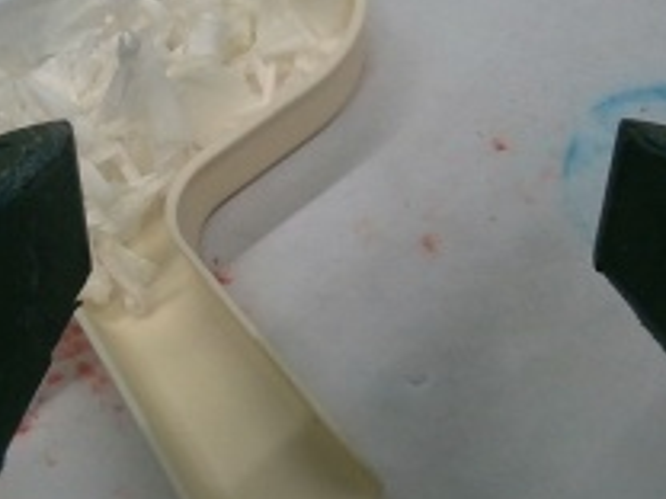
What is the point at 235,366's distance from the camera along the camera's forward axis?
14.0 cm

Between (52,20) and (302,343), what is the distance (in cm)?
9.1

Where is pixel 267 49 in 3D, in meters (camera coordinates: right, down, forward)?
(-0.016, -0.048, 0.162)

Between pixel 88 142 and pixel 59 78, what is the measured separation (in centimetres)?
1.8

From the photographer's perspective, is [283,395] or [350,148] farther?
[350,148]

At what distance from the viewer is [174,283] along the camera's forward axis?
0.494ft

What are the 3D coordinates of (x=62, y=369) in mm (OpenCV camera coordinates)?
(-57, 25, 145)

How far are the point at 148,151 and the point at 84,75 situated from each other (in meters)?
0.03

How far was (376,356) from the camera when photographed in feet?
0.45

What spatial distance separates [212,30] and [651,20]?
10.4cm

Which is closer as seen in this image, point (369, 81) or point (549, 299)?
point (549, 299)

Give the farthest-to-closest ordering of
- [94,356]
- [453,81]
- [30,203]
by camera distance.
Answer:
[453,81]
[94,356]
[30,203]

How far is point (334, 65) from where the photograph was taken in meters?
0.15

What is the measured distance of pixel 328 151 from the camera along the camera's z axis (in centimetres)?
16.1

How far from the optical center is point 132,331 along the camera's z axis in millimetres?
147

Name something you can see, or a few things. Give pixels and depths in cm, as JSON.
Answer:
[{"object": "shavings", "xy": [145, 65], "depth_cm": 13.9}]

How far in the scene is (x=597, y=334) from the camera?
0.13m

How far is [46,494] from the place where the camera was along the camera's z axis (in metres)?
0.13
